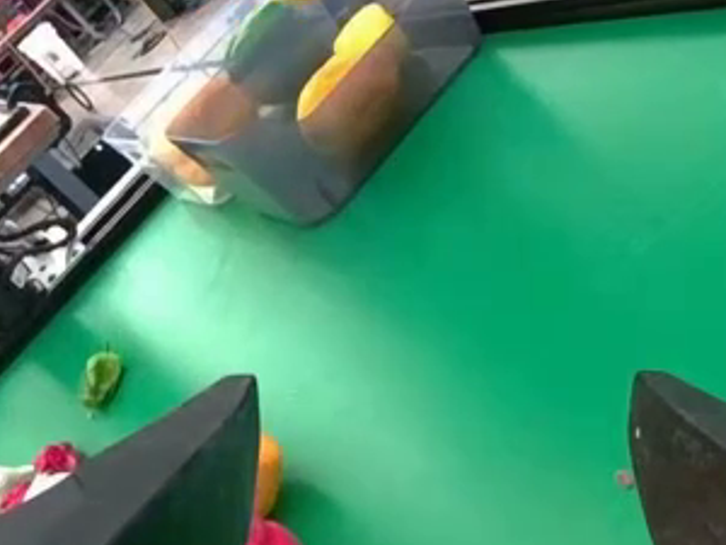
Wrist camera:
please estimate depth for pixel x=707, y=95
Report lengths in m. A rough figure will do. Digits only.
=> 0.35
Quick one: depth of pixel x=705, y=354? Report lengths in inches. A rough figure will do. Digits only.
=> 10
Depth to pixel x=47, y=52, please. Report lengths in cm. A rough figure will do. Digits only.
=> 416
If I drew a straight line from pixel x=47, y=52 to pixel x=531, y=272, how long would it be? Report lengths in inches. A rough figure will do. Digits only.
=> 171
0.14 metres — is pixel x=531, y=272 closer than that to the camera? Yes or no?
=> No.
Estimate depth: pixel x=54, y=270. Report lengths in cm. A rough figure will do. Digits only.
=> 75
